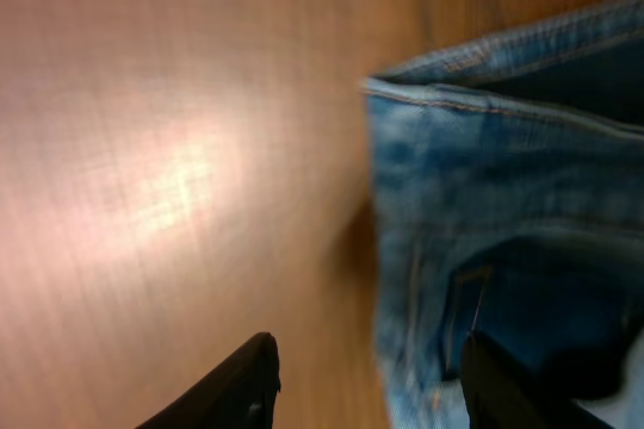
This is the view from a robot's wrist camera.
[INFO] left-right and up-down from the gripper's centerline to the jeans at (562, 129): 1.9 inches to the right; 2.0 inches up
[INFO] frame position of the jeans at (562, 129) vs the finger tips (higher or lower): higher
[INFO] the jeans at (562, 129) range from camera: 3.7 inches
